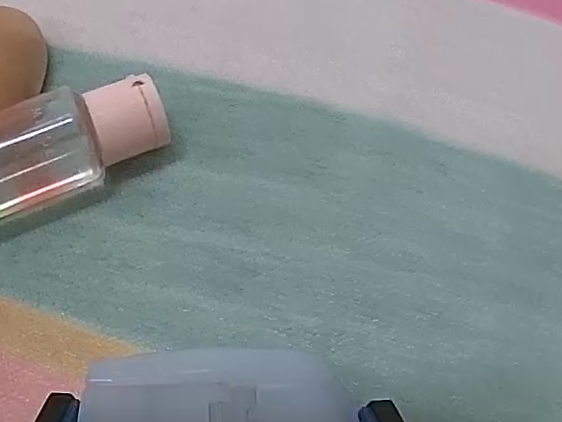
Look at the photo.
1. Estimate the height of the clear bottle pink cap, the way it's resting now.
0.9 in
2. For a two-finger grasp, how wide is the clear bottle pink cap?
0.7 in
